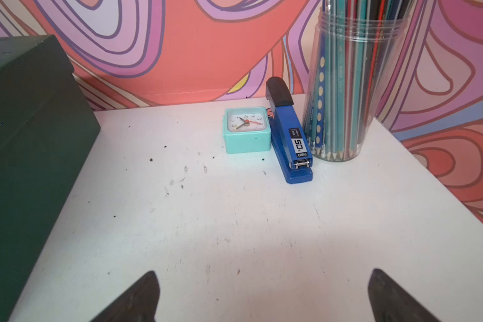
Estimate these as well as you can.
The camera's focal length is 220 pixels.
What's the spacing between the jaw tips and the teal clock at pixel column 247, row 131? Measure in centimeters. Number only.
20.6

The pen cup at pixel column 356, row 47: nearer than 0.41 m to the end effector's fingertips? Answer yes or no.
yes

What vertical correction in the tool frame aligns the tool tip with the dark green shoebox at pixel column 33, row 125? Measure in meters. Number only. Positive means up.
0.027

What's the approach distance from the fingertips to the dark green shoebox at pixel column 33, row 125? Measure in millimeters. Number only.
120

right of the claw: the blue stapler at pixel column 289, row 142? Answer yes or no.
yes

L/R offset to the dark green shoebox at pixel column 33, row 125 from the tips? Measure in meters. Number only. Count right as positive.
-0.209

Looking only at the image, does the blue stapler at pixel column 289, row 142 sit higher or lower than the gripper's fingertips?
higher

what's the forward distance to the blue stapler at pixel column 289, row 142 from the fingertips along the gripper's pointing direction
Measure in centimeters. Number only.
17.6

